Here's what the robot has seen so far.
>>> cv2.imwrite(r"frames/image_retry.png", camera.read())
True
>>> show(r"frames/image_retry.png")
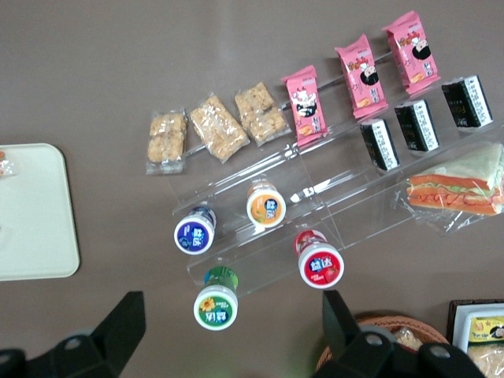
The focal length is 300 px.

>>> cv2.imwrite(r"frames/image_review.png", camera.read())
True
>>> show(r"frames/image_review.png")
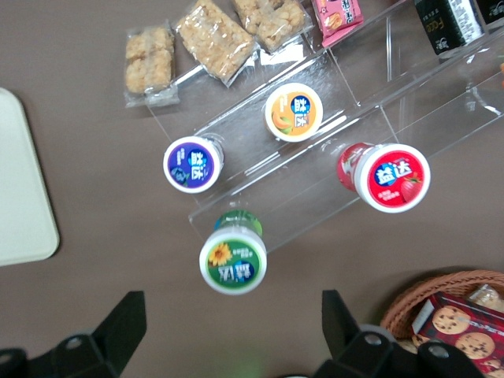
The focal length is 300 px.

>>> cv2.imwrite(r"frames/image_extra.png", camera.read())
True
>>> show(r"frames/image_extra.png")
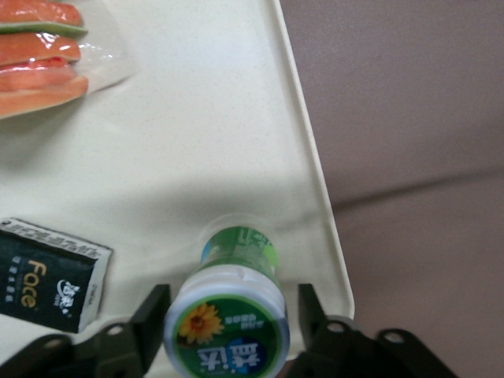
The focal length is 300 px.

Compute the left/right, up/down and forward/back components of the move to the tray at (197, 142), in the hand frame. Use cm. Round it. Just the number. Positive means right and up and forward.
-3, +8, +5

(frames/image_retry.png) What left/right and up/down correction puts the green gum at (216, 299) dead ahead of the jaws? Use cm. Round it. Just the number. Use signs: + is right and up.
-4, -11

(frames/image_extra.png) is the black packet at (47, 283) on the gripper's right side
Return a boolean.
false

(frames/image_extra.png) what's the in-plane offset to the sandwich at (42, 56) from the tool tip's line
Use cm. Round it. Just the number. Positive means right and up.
-10, +12

